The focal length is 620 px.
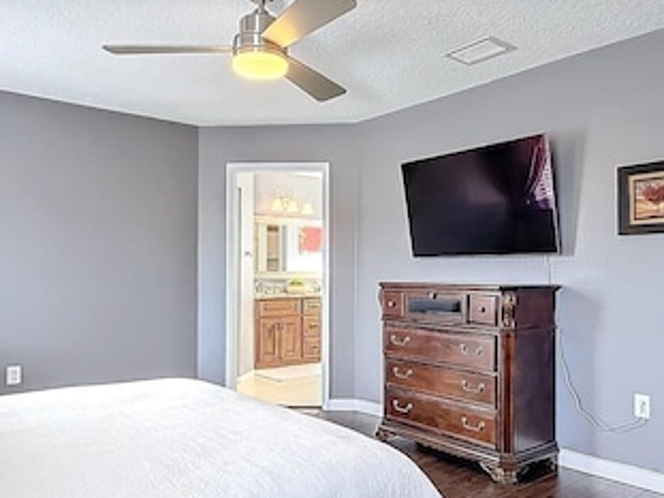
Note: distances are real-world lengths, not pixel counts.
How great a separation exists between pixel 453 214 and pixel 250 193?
3.41 meters

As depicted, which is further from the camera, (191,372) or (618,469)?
(191,372)

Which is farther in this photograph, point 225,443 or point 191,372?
point 191,372

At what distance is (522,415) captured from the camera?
3.42 metres

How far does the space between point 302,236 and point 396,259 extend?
3.46 metres

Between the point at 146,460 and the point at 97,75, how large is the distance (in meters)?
2.97

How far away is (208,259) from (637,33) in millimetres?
3477

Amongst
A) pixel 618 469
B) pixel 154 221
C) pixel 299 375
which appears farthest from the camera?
pixel 299 375

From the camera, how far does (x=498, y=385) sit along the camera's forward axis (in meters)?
3.41

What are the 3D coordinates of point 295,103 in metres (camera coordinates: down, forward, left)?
(-1.02, 4.61, 0.25)

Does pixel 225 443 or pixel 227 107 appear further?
pixel 227 107

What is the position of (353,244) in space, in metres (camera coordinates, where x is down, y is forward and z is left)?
(-0.02, 5.28, -0.19)

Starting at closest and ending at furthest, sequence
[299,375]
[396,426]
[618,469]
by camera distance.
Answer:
[618,469] < [396,426] < [299,375]

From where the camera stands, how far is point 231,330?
521 cm

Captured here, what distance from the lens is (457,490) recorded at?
3218 mm

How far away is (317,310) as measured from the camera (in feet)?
25.7

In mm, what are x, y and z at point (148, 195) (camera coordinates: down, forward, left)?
(-397, 5024, 1419)

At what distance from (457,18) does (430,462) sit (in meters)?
2.51

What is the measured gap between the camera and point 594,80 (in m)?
3.61

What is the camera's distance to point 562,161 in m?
3.76

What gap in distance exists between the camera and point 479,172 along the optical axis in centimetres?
408

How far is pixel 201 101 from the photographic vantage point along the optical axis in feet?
15.0

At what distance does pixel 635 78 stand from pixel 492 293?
140 centimetres
